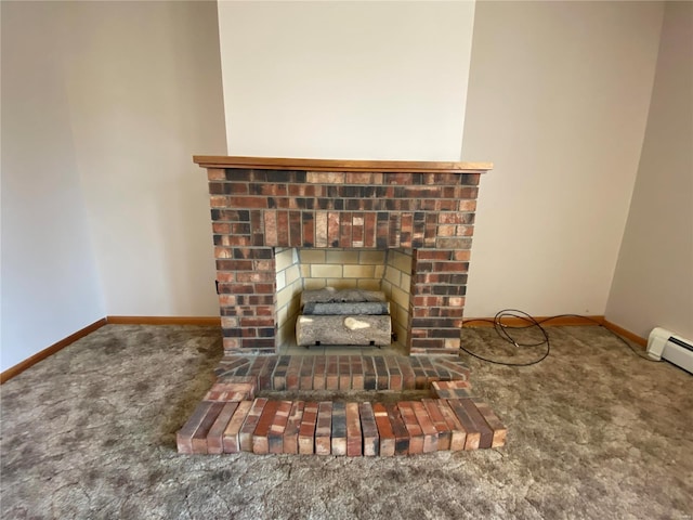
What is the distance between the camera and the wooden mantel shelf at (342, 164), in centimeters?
167.3 cm
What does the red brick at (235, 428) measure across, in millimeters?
49 mm
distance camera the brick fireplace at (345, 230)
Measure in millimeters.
1788 mm
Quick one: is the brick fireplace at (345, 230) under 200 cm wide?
yes
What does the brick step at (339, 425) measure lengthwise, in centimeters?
126.7 cm
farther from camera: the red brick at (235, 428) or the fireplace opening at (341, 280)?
the fireplace opening
